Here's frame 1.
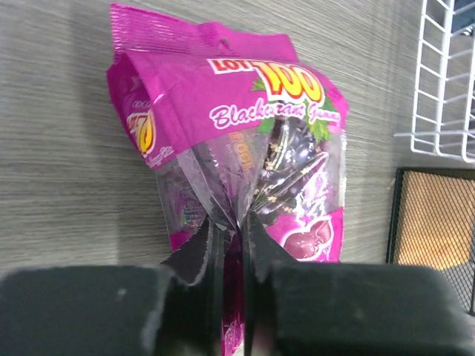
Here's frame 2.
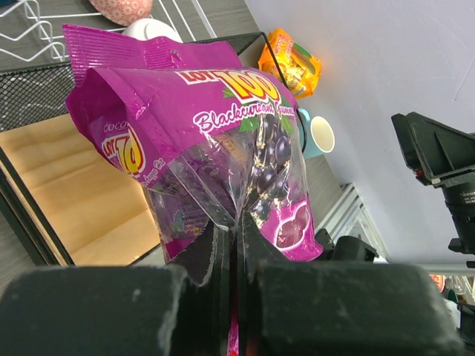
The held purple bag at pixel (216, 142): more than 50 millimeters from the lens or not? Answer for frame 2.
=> yes
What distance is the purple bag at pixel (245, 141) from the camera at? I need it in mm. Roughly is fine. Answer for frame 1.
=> The camera is separated from the purple bag at pixel (245, 141) by 132 millimeters.
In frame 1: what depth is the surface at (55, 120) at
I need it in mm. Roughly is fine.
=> By my estimate, the surface at (55, 120) is 157 millimeters from the camera.
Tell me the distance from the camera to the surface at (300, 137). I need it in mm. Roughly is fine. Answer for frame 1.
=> The camera is separated from the surface at (300, 137) by 151 millimeters.
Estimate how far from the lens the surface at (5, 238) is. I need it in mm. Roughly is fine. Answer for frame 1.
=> Relative to the camera, the surface at (5, 238) sits at a depth of 149 millimeters.
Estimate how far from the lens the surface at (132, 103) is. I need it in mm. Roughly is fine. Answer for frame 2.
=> The z-distance from the camera to the surface at (132, 103) is 125 millimeters.
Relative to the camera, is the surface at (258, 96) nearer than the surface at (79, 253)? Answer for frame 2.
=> yes
